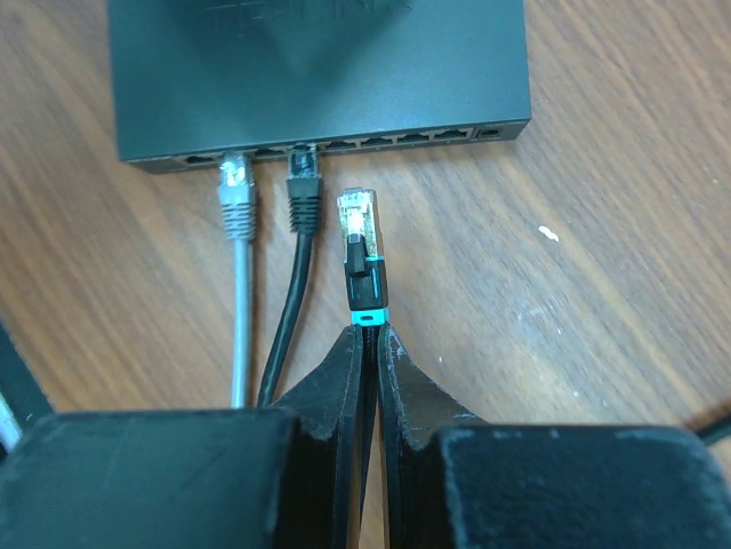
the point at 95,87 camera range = 0.20 m
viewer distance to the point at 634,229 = 0.18 m
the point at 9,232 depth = 0.20 m
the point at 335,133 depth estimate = 0.17 m
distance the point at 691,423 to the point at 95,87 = 0.29 m
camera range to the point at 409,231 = 0.19 m
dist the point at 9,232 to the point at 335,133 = 0.16 m
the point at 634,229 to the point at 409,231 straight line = 0.09 m
